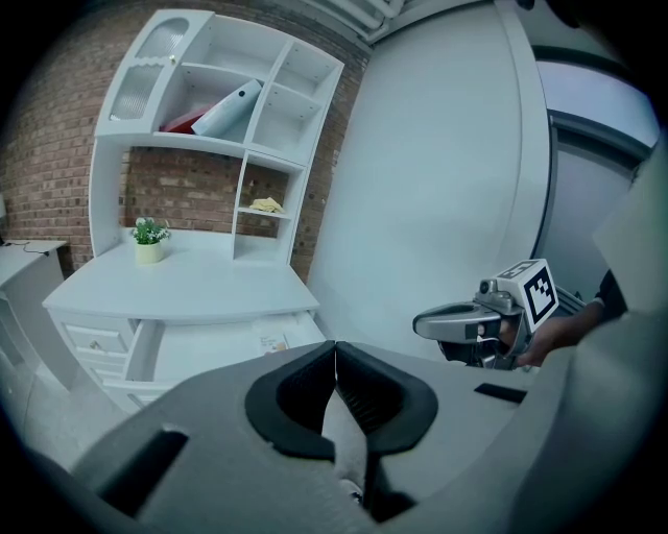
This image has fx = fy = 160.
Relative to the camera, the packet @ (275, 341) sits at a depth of 19.2 inches.
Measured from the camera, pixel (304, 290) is 25.3 inches away.
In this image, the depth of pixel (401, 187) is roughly 25.5 inches.
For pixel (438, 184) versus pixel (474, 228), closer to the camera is pixel (474, 228).
